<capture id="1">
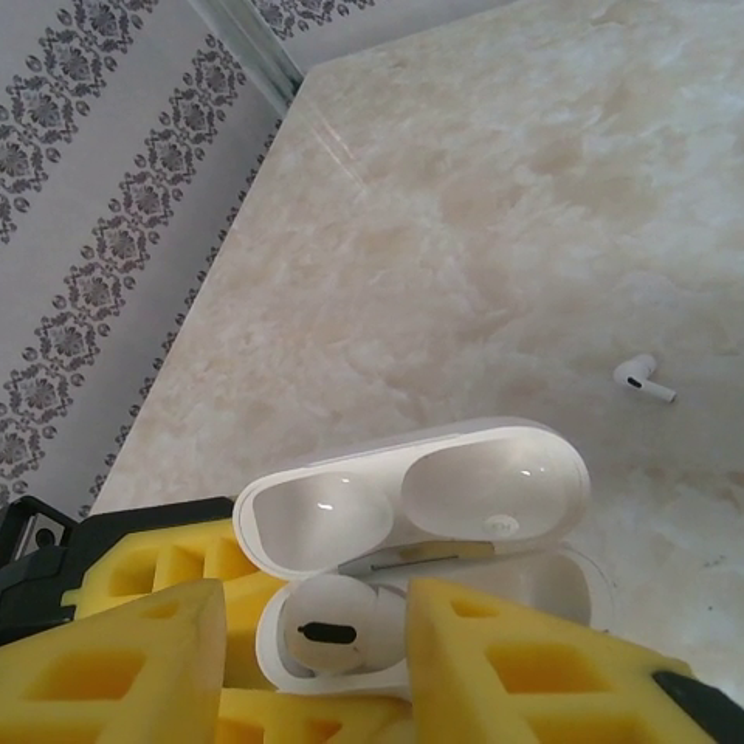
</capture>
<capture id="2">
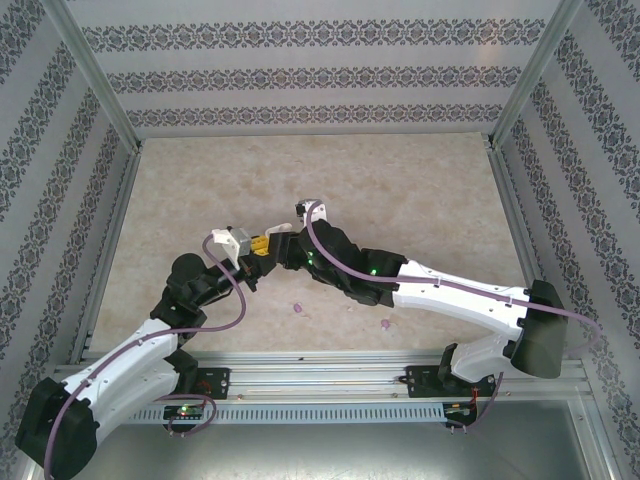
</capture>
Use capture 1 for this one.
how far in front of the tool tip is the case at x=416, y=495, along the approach Around 14 millimeters.
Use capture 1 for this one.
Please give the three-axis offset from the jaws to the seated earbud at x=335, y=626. 3 millimeters to the right, 6 millimeters down and 2 millimeters forward.
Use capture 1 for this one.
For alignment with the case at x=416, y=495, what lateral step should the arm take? 16 millimeters to the right.
